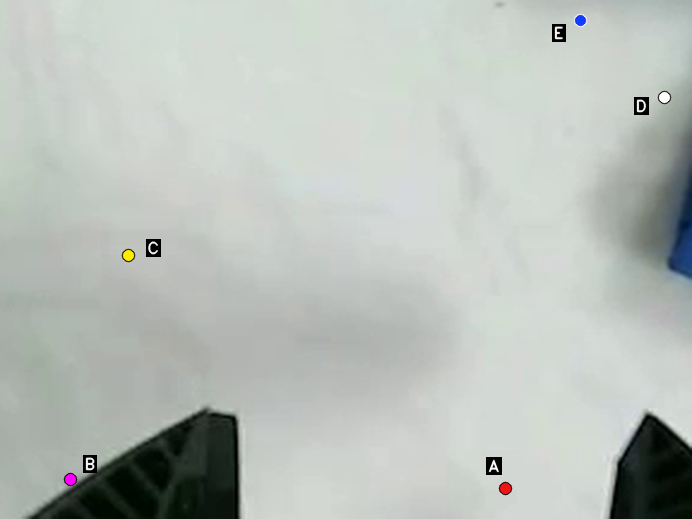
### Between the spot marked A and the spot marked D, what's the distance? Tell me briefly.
They're about 6.0 cm apart.

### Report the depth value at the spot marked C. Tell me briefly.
16.1 cm or so.

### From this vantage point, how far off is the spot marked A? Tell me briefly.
The depth is 15.9 cm.

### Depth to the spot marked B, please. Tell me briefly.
16.4 cm, roughly.

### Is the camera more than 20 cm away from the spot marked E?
no

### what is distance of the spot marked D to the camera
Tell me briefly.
Close to 15.4 cm.

